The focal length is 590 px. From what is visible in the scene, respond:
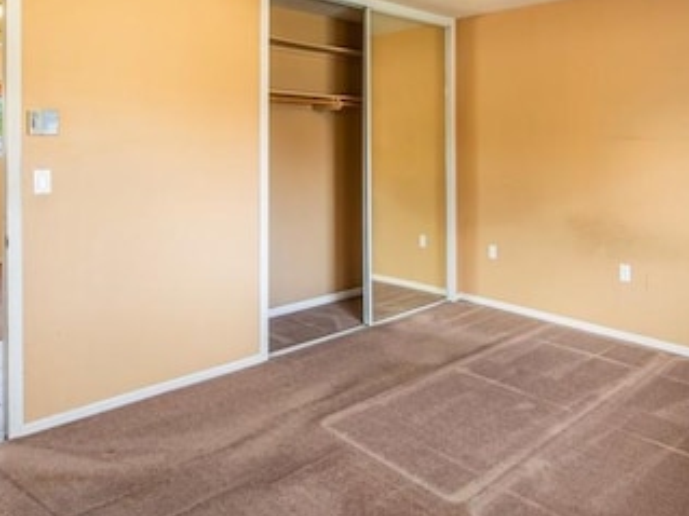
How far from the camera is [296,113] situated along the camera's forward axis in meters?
4.99

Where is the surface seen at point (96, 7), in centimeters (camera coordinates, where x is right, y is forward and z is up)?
(-127, 303, 131)

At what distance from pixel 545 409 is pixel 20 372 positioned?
2637mm

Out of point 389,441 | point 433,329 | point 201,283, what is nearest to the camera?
point 389,441

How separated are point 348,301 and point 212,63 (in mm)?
2600

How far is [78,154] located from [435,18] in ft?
10.1

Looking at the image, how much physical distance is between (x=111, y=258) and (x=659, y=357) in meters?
3.44

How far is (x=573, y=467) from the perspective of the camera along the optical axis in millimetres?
2636

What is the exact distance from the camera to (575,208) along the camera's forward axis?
4.31m

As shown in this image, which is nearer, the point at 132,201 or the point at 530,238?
the point at 132,201

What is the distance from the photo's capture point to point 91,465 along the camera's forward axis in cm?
285

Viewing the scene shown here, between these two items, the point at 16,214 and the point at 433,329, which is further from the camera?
the point at 433,329

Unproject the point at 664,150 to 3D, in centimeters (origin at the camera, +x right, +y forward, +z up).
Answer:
(216, 373, 73)

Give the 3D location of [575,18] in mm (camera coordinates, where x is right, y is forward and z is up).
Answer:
(1733, 4065, 1793)

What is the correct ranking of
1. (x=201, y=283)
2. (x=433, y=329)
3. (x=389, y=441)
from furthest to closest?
(x=433, y=329) → (x=201, y=283) → (x=389, y=441)

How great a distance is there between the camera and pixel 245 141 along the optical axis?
3731mm

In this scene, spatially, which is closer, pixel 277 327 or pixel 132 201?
pixel 132 201

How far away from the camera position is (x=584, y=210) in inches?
168

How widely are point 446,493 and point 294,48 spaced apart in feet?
11.4

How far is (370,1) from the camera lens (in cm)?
423

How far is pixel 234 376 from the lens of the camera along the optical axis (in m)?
3.79

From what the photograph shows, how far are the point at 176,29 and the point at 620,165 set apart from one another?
3071 millimetres

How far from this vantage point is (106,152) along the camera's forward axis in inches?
126
